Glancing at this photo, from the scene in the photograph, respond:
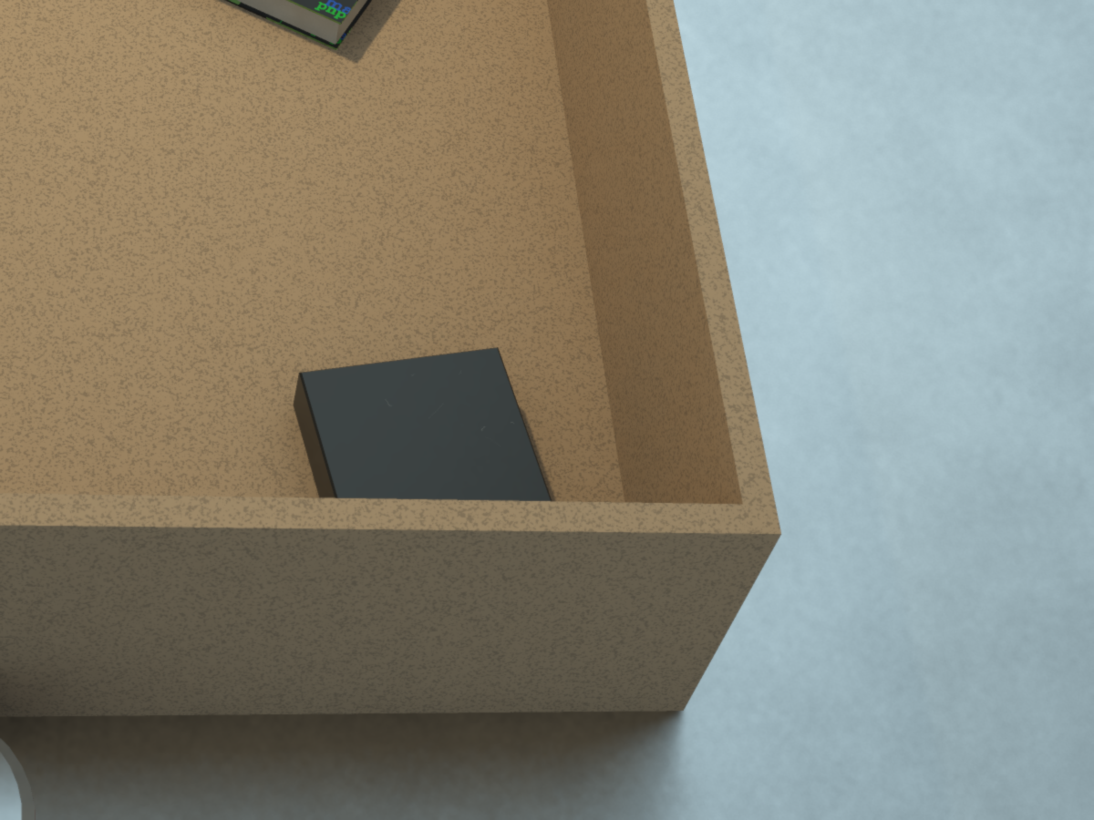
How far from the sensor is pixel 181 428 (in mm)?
762

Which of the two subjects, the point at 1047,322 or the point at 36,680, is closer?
the point at 36,680

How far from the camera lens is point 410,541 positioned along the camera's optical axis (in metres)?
0.624

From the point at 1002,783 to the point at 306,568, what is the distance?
278mm

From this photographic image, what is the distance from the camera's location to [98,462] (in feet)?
2.449

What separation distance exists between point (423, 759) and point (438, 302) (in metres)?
0.196

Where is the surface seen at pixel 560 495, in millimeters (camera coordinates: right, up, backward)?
(5, -32, -779)

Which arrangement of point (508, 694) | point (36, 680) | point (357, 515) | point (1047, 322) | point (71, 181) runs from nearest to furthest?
point (357, 515), point (36, 680), point (508, 694), point (71, 181), point (1047, 322)

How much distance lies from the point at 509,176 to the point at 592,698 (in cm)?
24.5

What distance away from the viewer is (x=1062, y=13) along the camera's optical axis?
1.003 meters

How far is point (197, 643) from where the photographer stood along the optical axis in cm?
66.1

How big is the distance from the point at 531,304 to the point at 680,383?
12.8 centimetres

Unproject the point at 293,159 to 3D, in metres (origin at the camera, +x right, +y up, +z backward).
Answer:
(-0.103, 0.102, -0.847)

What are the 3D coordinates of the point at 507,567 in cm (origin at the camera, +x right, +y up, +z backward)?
(-1.2, -4.8, -64.2)

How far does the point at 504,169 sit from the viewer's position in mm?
867

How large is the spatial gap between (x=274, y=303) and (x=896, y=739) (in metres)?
0.285

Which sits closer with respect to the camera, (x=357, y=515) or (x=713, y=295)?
(x=357, y=515)

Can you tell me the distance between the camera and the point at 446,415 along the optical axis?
762 millimetres

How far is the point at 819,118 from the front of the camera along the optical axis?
3.041ft

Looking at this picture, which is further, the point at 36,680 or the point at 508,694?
the point at 508,694

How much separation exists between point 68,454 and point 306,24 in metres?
0.238

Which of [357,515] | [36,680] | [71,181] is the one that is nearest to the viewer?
[357,515]

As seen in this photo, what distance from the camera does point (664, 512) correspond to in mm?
640
